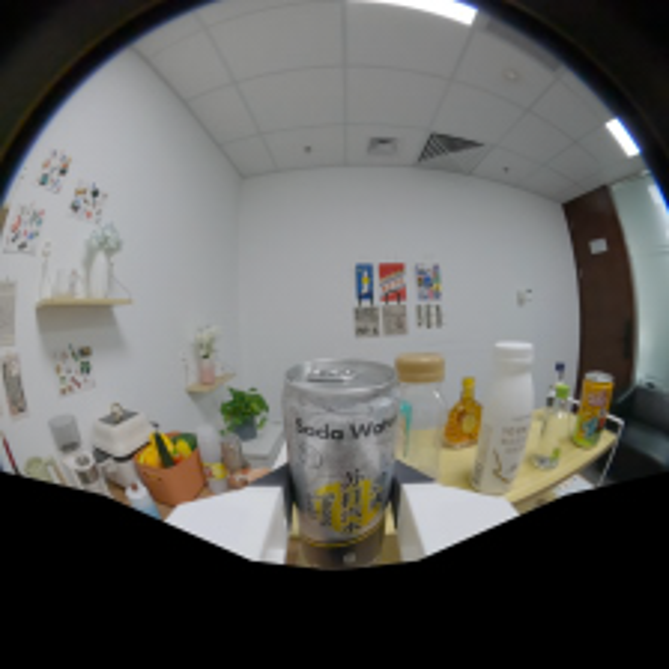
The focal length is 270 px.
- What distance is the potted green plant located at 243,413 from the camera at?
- About 130.0 cm
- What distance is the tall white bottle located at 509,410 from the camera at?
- About 17.6 cm
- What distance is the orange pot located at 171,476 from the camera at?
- About 49.8 cm
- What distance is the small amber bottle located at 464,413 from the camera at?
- About 29.2 cm
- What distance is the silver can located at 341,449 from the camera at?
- About 8.4 cm
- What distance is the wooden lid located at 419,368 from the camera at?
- About 17.8 cm
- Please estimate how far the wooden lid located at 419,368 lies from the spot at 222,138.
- About 199.9 cm
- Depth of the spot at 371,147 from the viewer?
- About 163.4 cm
